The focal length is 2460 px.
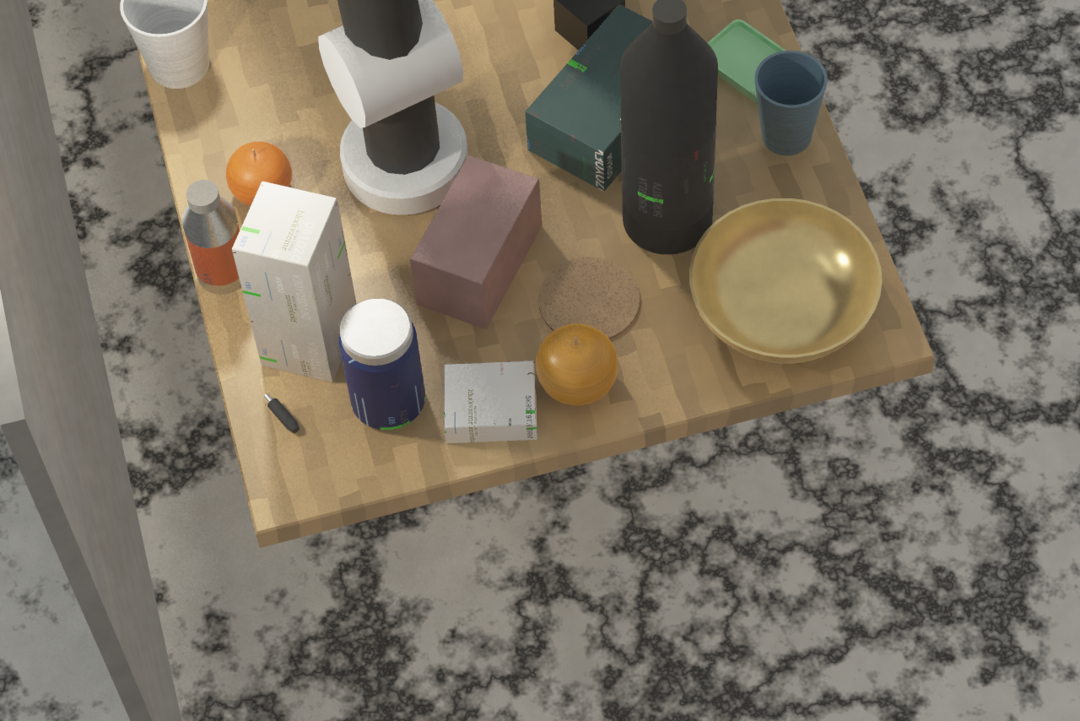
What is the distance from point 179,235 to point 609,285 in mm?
1069

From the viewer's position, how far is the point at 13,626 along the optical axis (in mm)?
2967

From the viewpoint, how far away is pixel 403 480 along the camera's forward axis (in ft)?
7.387

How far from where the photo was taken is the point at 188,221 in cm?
229.0

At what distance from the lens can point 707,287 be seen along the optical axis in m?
2.324

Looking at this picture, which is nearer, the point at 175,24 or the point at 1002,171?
the point at 175,24

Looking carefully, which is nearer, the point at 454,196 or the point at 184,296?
the point at 454,196

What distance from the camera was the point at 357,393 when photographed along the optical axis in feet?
7.335

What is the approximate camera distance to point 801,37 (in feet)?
11.171

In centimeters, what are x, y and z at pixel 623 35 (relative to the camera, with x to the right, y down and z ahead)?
(8.3, -32.3, 243.9)

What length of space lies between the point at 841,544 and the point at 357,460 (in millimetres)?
905

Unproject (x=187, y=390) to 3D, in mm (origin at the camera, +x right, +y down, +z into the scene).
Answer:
(-450, 38, 3137)

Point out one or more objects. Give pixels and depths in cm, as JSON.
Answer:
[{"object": "box", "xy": [489, 402], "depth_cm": 225.9}, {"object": "plug", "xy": [282, 414], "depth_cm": 228.1}]

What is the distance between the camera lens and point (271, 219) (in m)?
2.175

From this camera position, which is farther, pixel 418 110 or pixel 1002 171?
pixel 1002 171

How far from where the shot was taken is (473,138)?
245.8 centimetres

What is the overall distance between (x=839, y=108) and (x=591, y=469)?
0.654 metres

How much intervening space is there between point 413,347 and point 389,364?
2.8cm
